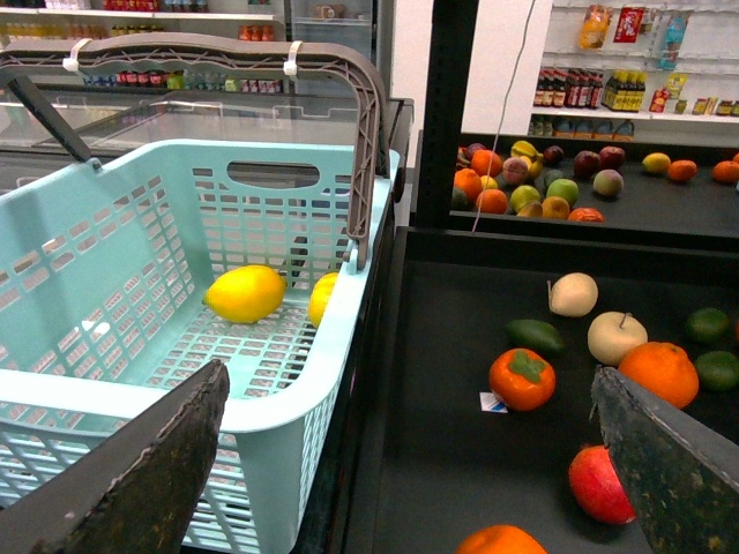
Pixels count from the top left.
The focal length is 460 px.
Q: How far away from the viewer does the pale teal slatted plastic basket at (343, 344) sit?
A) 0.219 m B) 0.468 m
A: A)
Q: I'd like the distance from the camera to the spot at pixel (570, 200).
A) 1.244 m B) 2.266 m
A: A)
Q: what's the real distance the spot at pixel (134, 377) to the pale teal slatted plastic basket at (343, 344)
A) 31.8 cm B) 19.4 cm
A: A)
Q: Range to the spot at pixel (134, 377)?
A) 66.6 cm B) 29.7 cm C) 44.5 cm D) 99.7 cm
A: C)
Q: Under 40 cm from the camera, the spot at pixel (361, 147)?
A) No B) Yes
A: B)
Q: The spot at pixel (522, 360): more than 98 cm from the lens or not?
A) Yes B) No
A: B)
